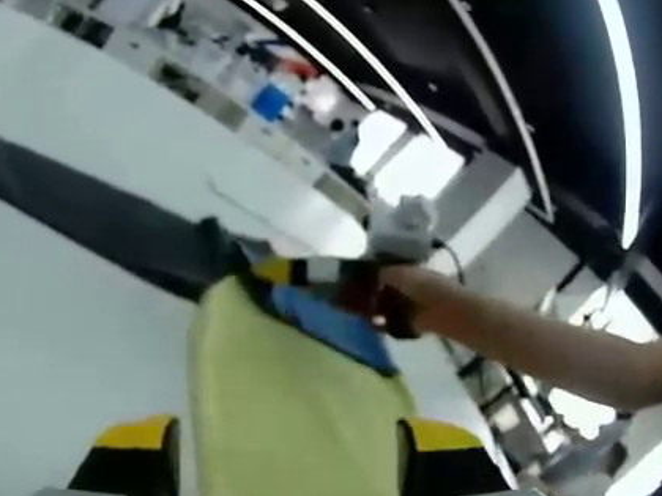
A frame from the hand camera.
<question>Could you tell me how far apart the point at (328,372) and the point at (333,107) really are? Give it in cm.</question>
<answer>It comes to 640.7 centimeters.</answer>
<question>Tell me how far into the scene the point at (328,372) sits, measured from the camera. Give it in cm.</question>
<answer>35.7 centimeters from the camera.</answer>
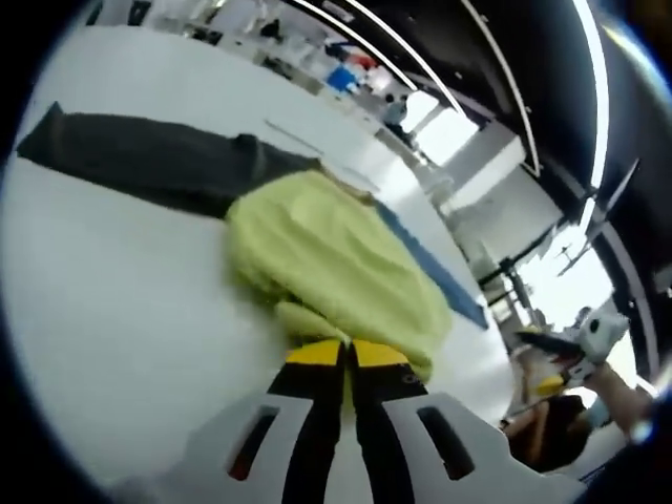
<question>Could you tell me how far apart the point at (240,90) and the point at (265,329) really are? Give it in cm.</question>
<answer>It comes to 47.2 centimeters.</answer>
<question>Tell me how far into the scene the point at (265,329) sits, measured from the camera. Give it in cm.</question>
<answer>13.9 centimeters from the camera.</answer>
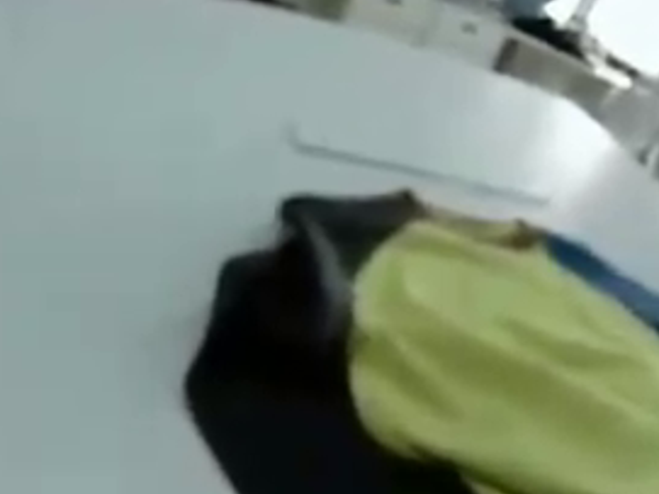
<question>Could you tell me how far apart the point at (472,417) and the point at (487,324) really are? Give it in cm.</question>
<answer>It comes to 9.1 centimeters.</answer>
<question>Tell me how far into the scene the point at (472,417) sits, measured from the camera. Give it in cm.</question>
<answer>23.4 centimeters from the camera.</answer>
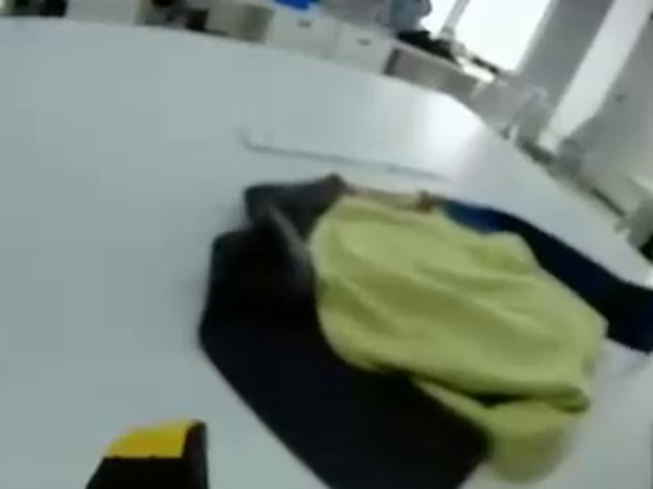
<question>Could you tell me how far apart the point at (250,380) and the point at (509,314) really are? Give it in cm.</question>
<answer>It comes to 18.5 centimeters.</answer>
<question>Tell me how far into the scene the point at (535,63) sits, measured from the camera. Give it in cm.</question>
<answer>378.2 centimeters from the camera.</answer>
